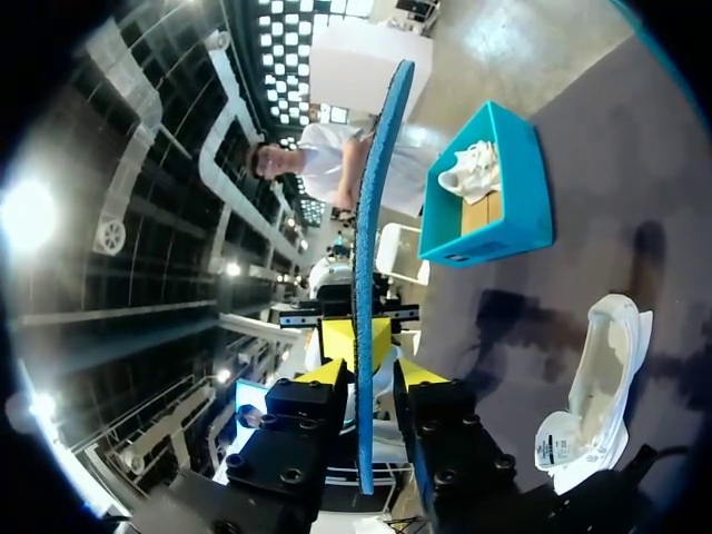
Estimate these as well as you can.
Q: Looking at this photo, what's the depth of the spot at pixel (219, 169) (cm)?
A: Looks like 425.3 centimeters.
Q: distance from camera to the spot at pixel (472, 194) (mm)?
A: It's about 580 millimeters away.
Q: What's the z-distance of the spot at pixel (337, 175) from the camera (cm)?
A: Roughly 110.4 centimeters from the viewpoint.
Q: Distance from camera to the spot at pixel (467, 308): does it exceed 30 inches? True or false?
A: false
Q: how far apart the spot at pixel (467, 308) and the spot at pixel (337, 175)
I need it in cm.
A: Looks like 89.0 centimeters.
